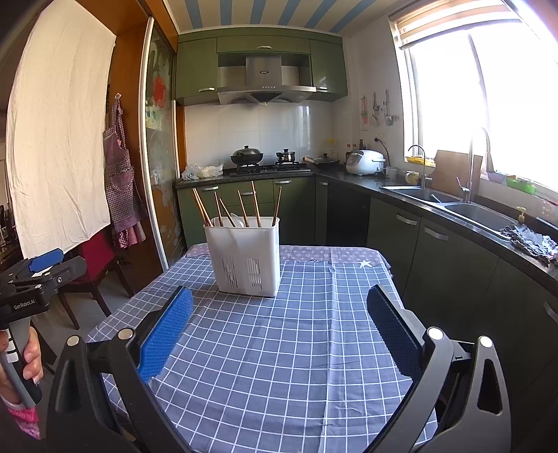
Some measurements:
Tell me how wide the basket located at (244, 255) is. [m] 0.141 meters or so.
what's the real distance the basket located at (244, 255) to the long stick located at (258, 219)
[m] Looks like 0.079 meters.
